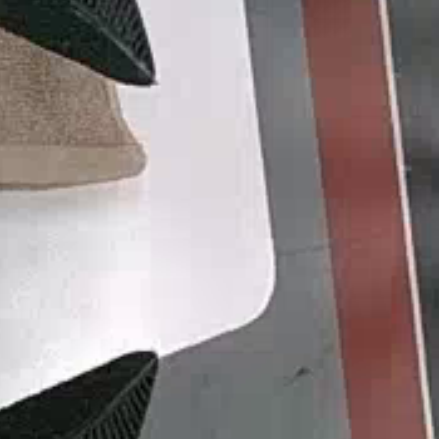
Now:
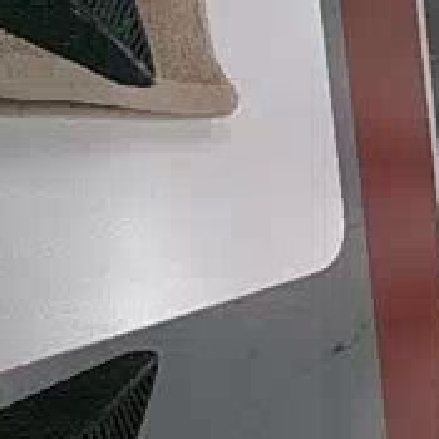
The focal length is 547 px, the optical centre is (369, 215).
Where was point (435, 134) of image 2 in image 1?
[400, 152]
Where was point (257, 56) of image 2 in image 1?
[176, 99]
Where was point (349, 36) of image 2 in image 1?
[313, 55]
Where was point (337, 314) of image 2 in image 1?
[300, 336]
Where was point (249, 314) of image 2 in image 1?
[207, 340]
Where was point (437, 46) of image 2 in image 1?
[402, 64]
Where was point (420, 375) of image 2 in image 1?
[386, 394]
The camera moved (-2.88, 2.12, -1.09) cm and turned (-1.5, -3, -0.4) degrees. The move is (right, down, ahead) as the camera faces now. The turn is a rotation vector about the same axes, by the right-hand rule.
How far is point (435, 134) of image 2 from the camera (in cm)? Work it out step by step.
Same point in image 1: (400, 152)
Lens distortion: small
Without the rotation = (400, 152) rotated by (1.5, 3, 0.4) degrees = (429, 137)
Shift in x = 429 - 435 = -6 px, too small to triangulate
Depth by eye ≈ 296.5 cm
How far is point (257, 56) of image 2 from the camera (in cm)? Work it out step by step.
Same point in image 1: (176, 99)
Lens distortion: small
Without the rotation = (176, 99) rotated by (1.5, 3, 0.4) degrees = (207, 85)
Shift in x = 207 - 257 = -50 px
Pixels from centre = 207 - 369 = -162 px
Depth = (focal length · move right - pixels from centre · move ahead) / shift = (547 · (-2.88) - (-162) · (-1.09)) / (-50) = (-1575.36 - 176.58) / (-50) = -1751.94 / (-50) = 35.0 cm
